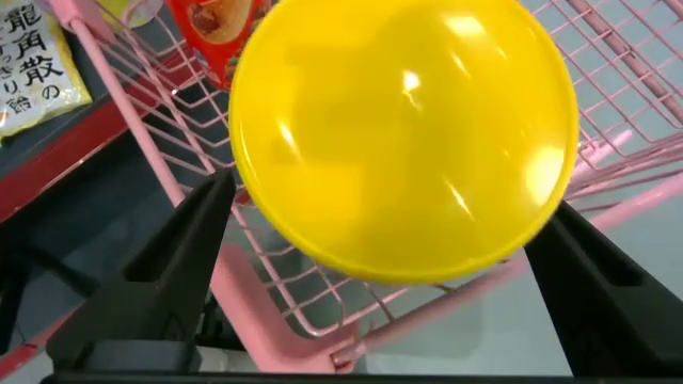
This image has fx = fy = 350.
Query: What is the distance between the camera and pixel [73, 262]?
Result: approx. 84.9cm
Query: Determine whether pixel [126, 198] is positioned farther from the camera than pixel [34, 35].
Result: yes
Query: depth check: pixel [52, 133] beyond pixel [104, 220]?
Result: no
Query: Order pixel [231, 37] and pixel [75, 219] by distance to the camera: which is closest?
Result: pixel [231, 37]
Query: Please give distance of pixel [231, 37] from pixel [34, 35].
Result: approx. 36.6cm
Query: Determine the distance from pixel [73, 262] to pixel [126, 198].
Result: approx. 20.3cm
